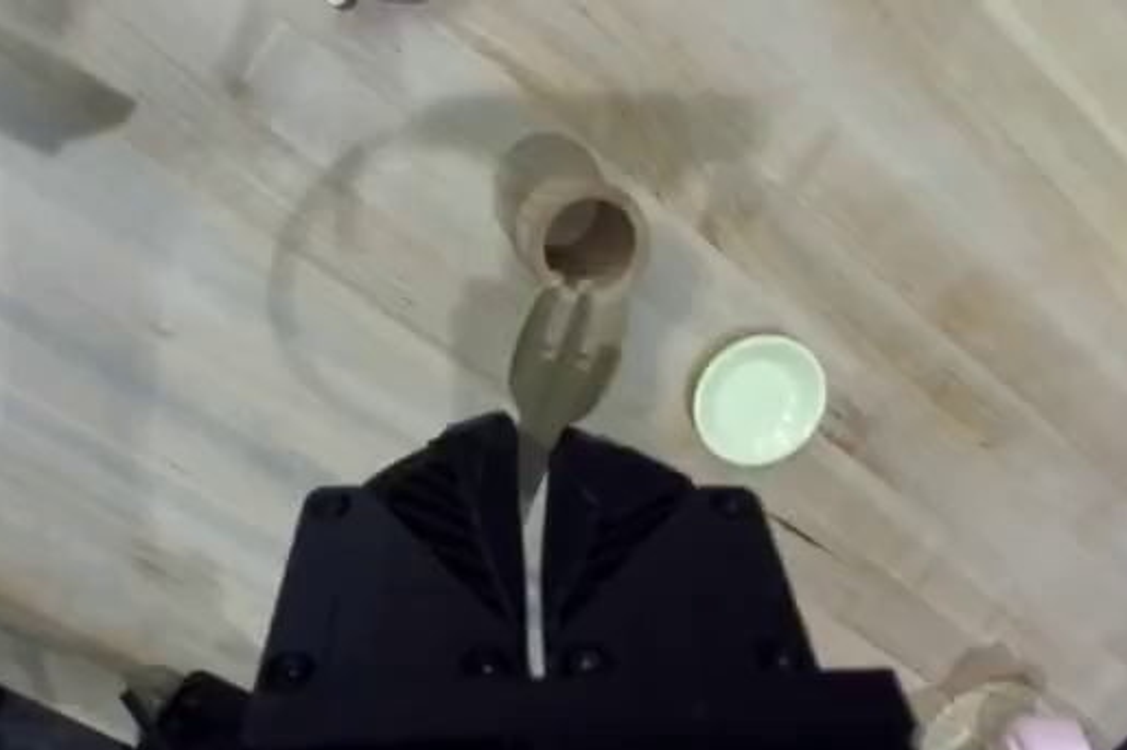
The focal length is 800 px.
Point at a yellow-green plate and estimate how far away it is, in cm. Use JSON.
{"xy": [760, 399], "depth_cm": 46.9}
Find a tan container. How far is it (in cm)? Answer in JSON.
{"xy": [578, 226], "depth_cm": 39.9}
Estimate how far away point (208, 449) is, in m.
0.441
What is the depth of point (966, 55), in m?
0.428
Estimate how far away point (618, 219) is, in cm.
37.8
